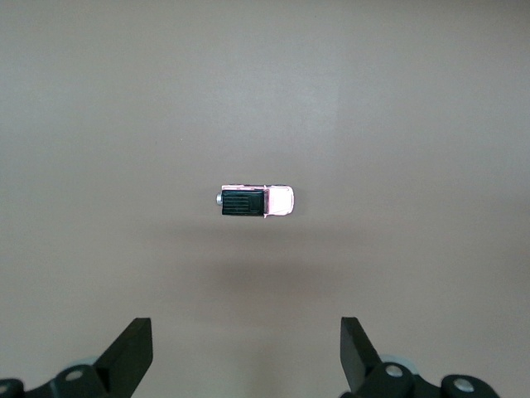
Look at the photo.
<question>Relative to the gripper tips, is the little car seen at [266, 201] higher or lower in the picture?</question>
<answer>higher</answer>
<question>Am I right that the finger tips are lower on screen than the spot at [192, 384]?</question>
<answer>no</answer>
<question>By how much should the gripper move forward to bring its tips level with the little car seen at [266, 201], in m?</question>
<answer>0.382 m</answer>
